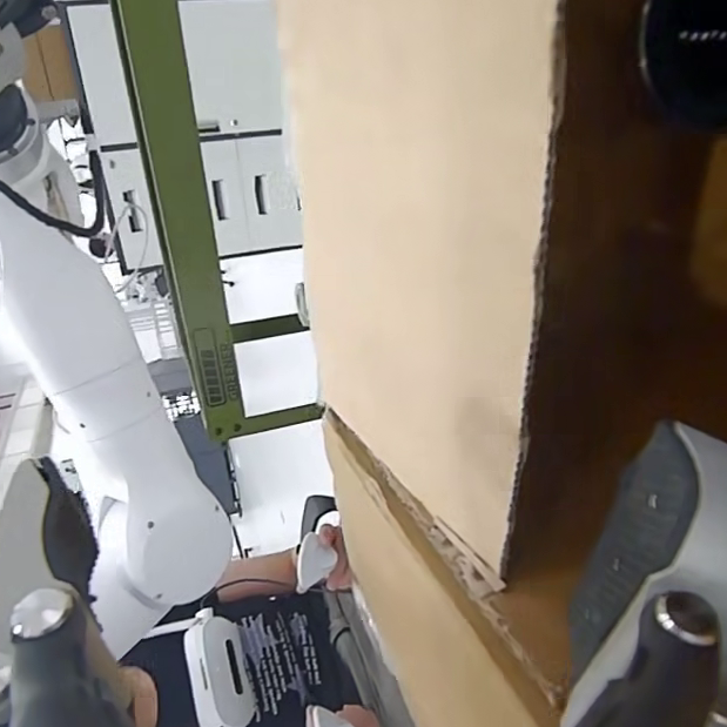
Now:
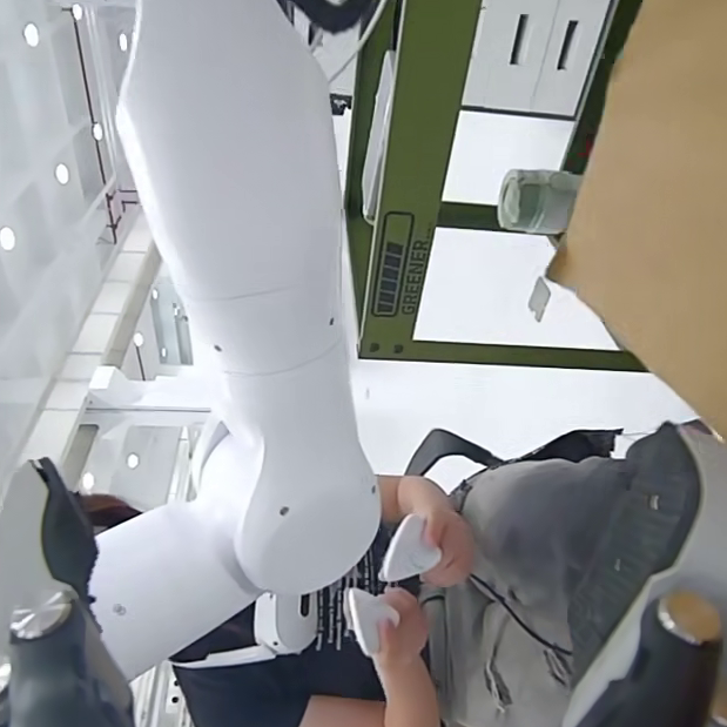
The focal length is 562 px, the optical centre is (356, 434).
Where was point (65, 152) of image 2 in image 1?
out of view
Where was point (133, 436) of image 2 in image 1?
hidden
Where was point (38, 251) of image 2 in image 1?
out of view
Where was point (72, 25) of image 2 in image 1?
out of view
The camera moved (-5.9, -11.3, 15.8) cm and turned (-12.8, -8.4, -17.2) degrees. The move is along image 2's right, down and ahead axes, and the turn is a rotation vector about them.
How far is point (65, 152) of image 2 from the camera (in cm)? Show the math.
Same point in image 1: out of view, so can't triangulate
Depth: about 593.2 cm
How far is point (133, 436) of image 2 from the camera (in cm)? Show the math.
Same point in image 1: hidden, so can't triangulate
Depth: about 598.8 cm
